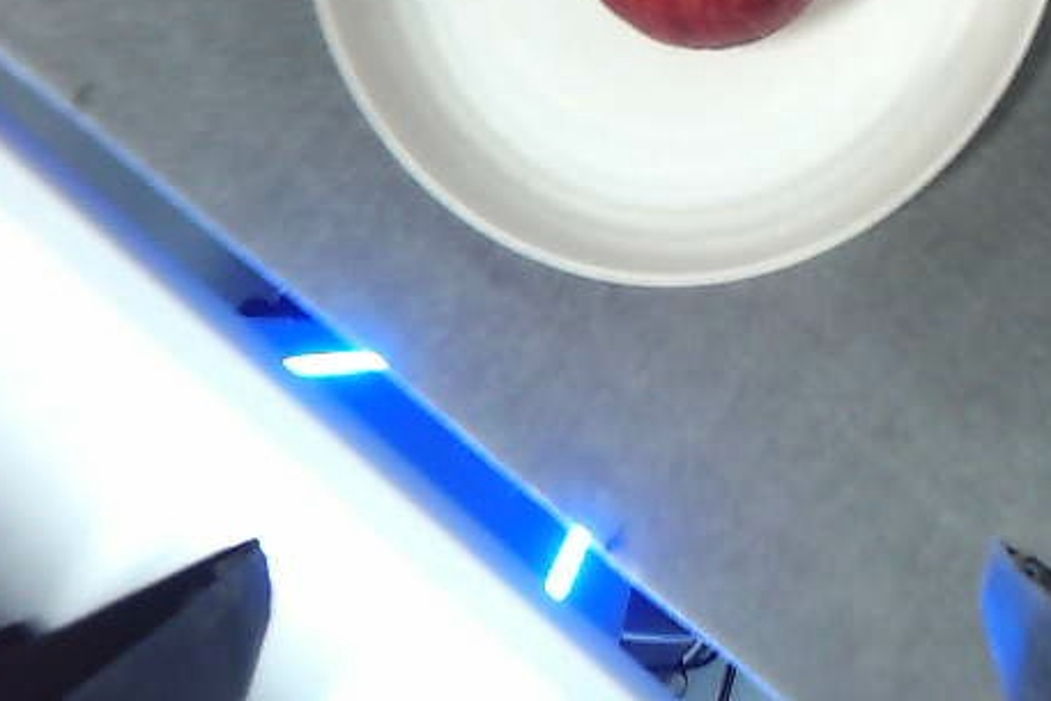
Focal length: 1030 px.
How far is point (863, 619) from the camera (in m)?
0.321
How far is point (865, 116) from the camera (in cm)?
29.1
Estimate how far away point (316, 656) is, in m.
0.345
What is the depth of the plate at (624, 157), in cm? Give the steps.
Physical size ≈ 18.6 cm
Edge pixels: (332, 51), (1024, 51)
Size in pixels = 1024 - 332 = 692 px
Depth = focal length · physical size / size in pixels = 1030 · 18.6 / 692 = 27.7 cm
